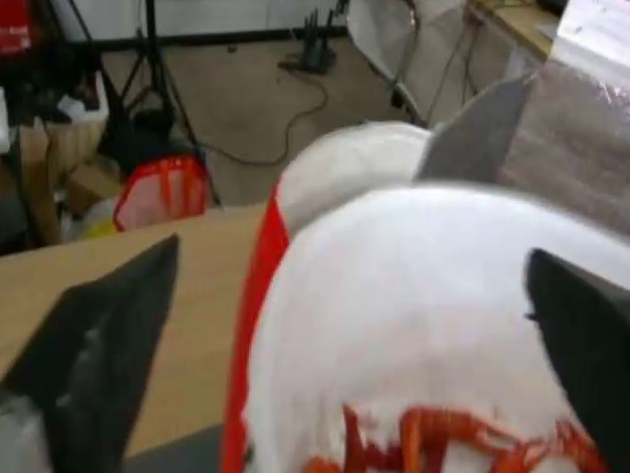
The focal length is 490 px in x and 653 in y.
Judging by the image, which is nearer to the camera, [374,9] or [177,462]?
[177,462]

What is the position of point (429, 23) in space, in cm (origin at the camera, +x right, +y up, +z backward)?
(39.6, 55.1, -172.3)

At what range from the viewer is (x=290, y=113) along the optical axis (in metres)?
2.59

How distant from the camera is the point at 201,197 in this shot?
5.203 feet

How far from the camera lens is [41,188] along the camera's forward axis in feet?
5.05

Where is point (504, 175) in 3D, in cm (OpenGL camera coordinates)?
(12.4, 3.0, -32.2)

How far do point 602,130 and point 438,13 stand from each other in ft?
4.94

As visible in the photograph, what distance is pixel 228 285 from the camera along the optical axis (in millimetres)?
583

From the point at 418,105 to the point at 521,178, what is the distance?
1.52 meters

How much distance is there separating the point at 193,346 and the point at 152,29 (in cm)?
152.9

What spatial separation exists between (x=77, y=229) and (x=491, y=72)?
138.2 centimetres

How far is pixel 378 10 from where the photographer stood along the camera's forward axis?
189.7 centimetres

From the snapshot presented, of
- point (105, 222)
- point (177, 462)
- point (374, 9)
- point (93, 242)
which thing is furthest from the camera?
point (374, 9)

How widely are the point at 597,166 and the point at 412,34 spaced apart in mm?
1575

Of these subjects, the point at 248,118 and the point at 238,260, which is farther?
the point at 248,118

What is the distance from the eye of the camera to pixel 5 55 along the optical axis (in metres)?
2.05

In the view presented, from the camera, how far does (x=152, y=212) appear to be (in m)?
1.52

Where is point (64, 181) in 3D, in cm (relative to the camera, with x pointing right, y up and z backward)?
(-87.8, 14.5, -170.6)

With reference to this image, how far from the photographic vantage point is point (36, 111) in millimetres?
1813

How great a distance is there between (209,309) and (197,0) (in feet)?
8.22

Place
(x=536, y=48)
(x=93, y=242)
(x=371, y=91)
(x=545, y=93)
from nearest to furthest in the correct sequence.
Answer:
(x=545, y=93), (x=93, y=242), (x=536, y=48), (x=371, y=91)

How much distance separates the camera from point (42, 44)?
216.8cm

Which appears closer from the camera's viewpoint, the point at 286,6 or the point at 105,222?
the point at 105,222
